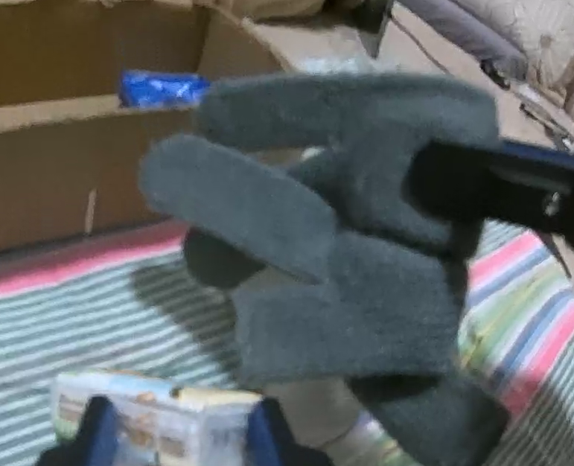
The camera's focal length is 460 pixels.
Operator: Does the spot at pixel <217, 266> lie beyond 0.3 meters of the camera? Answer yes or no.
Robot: no
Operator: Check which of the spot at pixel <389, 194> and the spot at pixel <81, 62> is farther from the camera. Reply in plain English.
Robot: the spot at pixel <81, 62>
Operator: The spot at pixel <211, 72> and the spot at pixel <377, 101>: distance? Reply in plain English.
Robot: That's roughly 0.180 meters.
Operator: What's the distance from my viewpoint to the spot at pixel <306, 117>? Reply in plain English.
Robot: About 0.138 meters from the camera.
